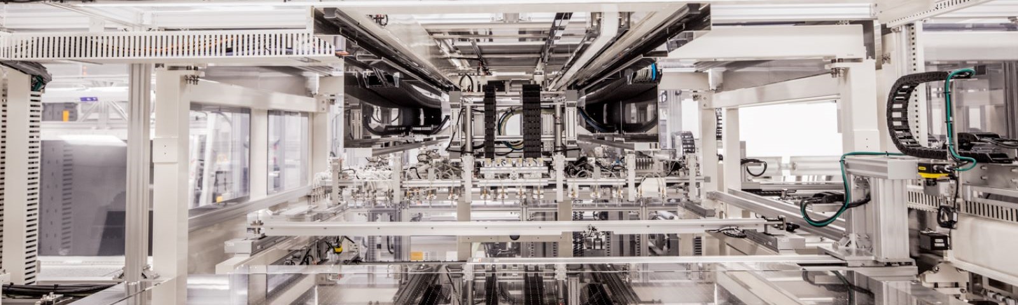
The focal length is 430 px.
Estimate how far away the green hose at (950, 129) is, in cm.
149.7
